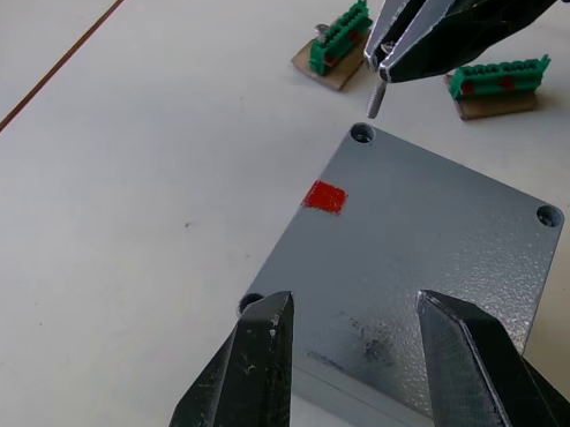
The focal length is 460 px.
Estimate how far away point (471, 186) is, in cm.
13.8
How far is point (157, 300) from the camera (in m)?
0.175
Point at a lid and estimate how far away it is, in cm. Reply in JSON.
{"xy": [414, 237], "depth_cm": 13.0}
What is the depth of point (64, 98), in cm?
21.8
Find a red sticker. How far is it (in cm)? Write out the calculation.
Position in the image: (324, 199)
Edge pixels: (308, 192), (344, 204)
Size in the image = √((344 − 308)² + (204 − 192)²) = 38 px
Real size ≈ 1.1 cm
Depth = focal length × real size ÷ size in the image = 460 × 1.1 ÷ 38 = 13.3 cm
